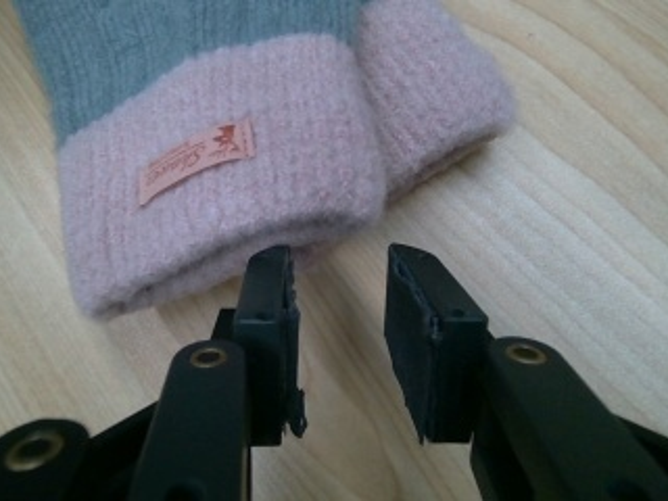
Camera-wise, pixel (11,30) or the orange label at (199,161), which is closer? The orange label at (199,161) is nearer.
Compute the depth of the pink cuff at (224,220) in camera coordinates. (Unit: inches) Estimated at 4.1 inches.
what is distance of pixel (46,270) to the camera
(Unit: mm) The camera is 133 millimeters from pixel (46,270).
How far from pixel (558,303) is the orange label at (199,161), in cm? Somewhere around 10.1 centimeters.
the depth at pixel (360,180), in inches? 4.3 inches or so.
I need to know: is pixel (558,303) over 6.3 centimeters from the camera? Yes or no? yes
